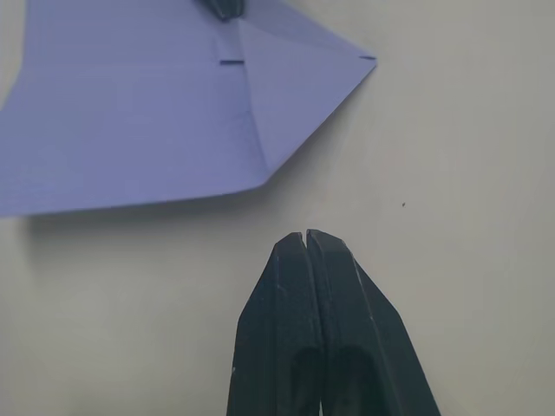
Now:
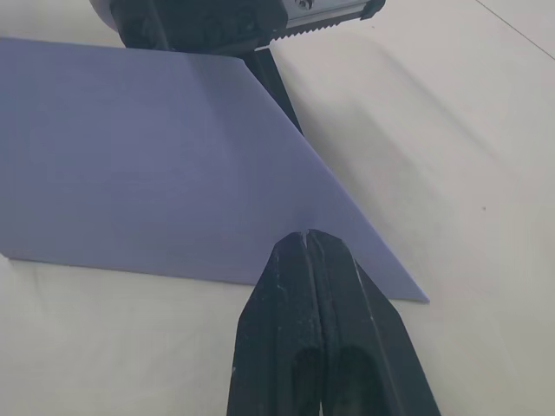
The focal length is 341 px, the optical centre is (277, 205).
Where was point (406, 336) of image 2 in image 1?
on the gripper
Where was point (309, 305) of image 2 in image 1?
on the gripper
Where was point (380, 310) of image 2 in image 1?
on the gripper
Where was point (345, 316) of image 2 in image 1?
on the gripper
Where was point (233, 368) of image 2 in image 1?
on the gripper
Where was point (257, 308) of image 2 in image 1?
on the gripper
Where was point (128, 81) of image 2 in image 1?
out of view
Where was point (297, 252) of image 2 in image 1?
on the gripper
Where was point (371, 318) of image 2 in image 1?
on the gripper
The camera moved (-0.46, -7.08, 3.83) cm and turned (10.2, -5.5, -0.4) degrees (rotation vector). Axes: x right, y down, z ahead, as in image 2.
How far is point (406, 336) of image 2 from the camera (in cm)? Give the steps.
Match in image 1: it moves with the camera, so can't triangulate
Depth by eye ≈ 6.2 cm
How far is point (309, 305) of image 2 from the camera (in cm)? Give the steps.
Match in image 1: it moves with the camera, so can't triangulate
Depth by eye ≈ 6.2 cm
